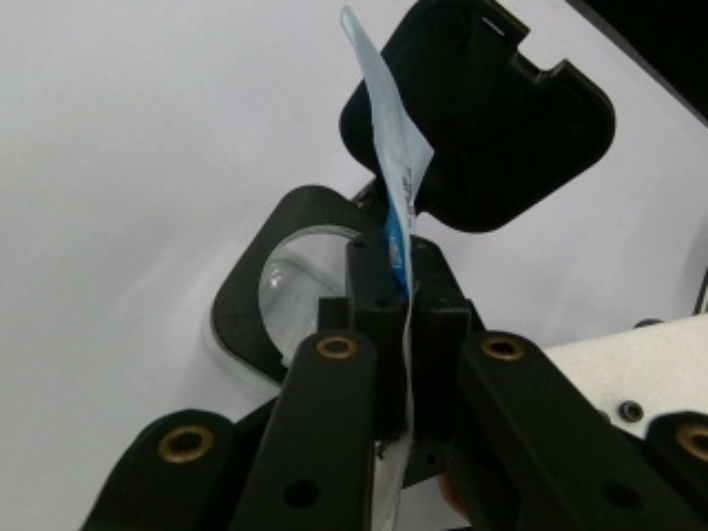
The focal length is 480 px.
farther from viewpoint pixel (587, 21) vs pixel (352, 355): pixel (587, 21)
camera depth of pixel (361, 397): 0.06 m
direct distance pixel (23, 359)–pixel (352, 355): 0.20 m
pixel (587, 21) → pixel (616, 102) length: 0.07 m
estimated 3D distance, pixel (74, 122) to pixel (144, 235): 0.07 m
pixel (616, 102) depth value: 0.39 m
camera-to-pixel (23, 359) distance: 0.21 m
